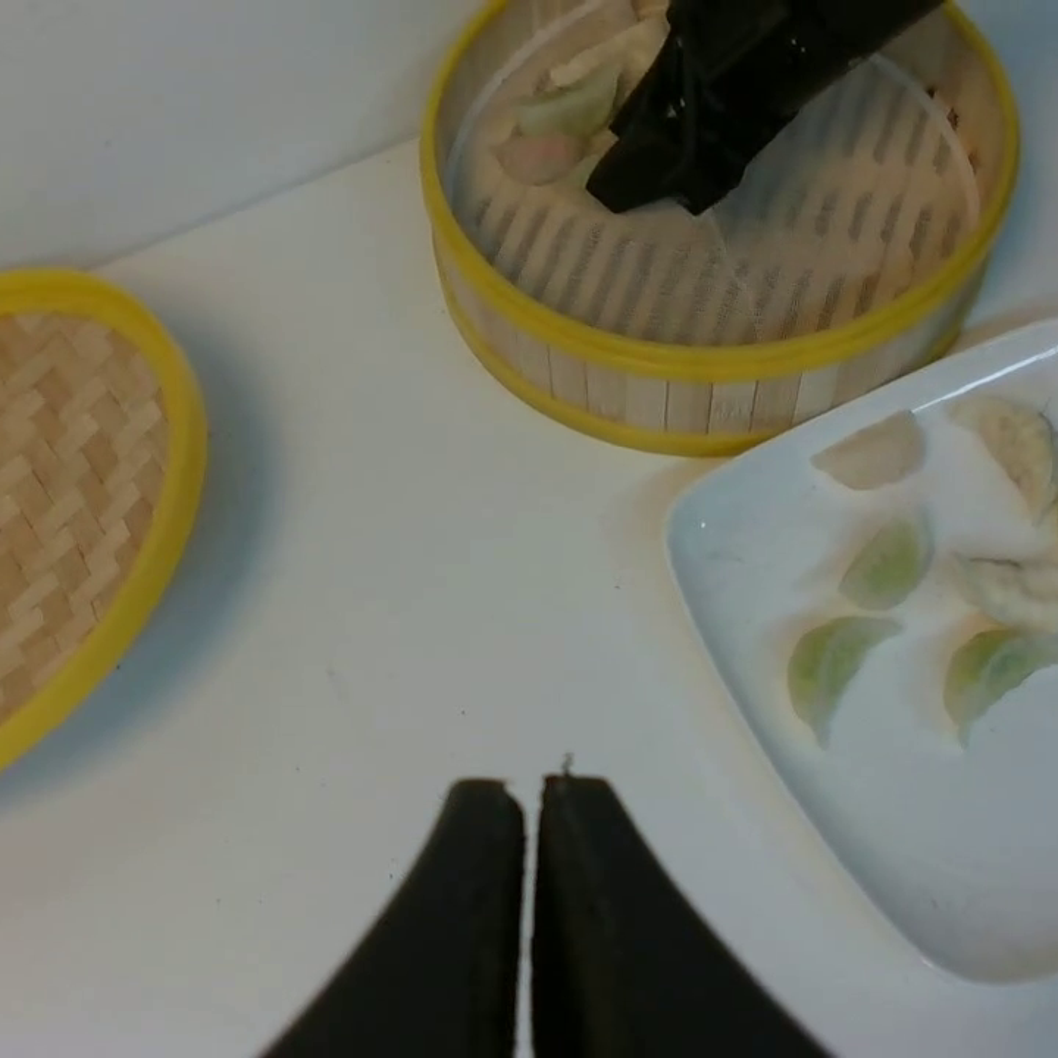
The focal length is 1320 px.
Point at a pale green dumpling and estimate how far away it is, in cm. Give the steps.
Location: (829, 651)
Edge pixels: (797, 715), (861, 617)
Span in pixels = √((861 - 797)² + (715 - 617)²) = 117 px
Physical span ≈ 4.7 cm
Depth = focal length × physical span / span in pixels = 1320 × 4.7 / 117 = 53.0 cm
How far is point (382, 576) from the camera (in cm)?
56.1
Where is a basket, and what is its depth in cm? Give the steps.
Location: (673, 347)
Edge pixels: (431, 224), (997, 232)
Span in pixels = √((997 - 431)² + (232 - 224)²) = 566 px
Physical span ≈ 23.1 cm
Depth = focal length × physical span / span in pixels = 1320 × 23.1 / 566 = 53.9 cm
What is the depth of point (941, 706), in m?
0.502
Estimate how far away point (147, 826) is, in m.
0.518
